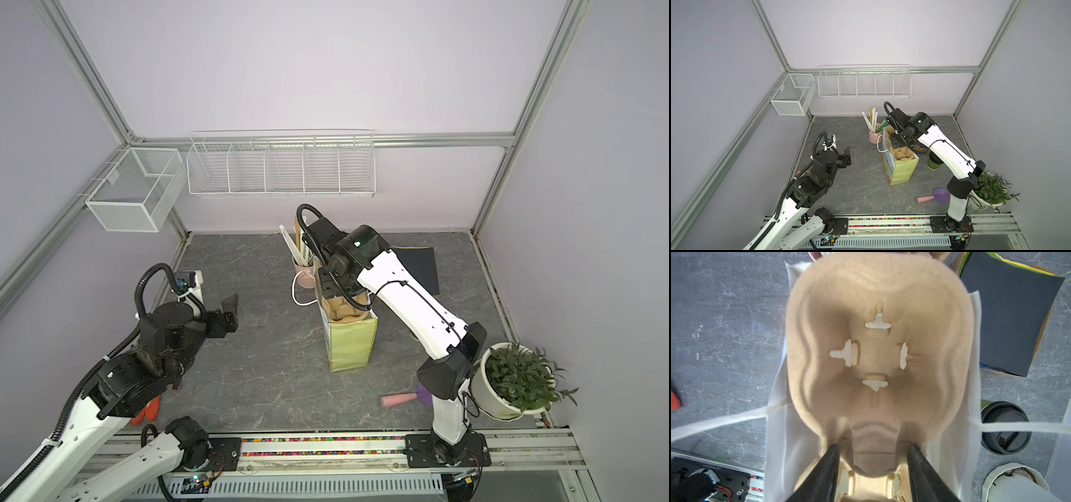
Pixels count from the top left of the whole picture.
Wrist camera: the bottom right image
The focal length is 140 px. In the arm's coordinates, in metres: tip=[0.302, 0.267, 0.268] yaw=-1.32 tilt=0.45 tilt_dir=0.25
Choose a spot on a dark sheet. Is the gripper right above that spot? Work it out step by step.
Dark sheet: pixel (1010, 316)
Going straight down, the gripper lands at: (871, 391)
Error right in the picture ≈ 0.296 m
Error up in the picture ≈ 0.157 m
Picture right, in the arm's axes = (cos(yaw), sin(yaw)) = (cos(-1.32), sin(-1.32)) = (0.248, -0.969)
Picture up, in the arm's axes = (-sin(yaw), cos(yaw)) = (0.969, 0.248)
Move = error right * picture right + error up * picture up = 0.296 * (0.248, -0.969) + 0.157 * (0.969, 0.248) = (0.226, -0.248) m
Goal = tip + move = (0.302, 0.267) + (0.226, -0.248) = (0.528, 0.019) m
Length of the move = sqrt(0.226^2 + (-0.248)^2) = 0.336 m
Lined up (within 0.02 m)? 0.336 >= 0.02, so no
